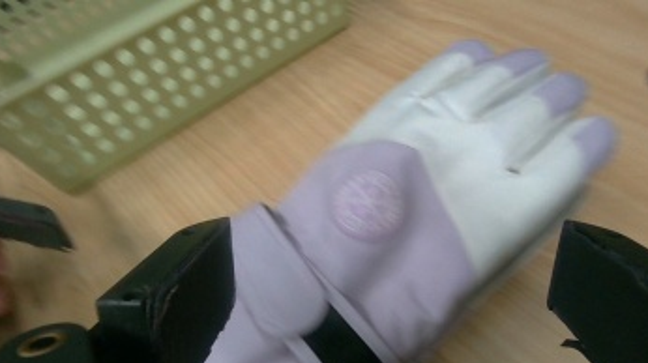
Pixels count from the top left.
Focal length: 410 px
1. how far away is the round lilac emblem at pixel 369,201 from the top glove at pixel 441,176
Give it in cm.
Approx. 3.4 centimeters
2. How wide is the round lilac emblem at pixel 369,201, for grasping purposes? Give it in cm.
Approx. 2.8 centimeters
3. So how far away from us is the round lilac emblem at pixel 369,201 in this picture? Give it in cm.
Approx. 16.1 centimeters
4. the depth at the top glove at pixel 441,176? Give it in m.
Approx. 0.172 meters
